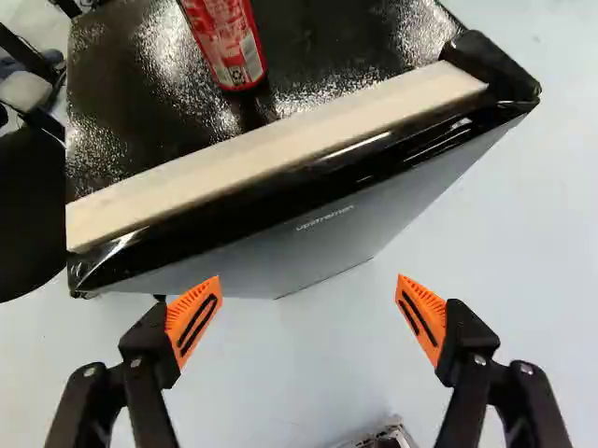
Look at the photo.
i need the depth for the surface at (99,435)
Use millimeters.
88 millimeters

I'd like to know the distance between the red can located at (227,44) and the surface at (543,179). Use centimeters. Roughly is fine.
146 centimeters

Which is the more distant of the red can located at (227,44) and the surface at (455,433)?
the red can located at (227,44)

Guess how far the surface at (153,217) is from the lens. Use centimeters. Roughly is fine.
20 centimeters

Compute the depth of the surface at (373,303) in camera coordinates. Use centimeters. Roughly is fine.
91 centimeters

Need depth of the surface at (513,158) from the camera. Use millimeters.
1073 millimeters

